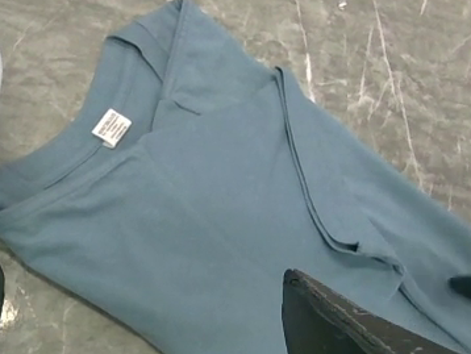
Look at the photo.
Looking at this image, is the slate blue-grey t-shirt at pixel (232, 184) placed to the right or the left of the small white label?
right

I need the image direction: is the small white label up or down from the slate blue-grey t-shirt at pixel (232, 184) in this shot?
up

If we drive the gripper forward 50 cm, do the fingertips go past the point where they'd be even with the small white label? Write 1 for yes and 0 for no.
1

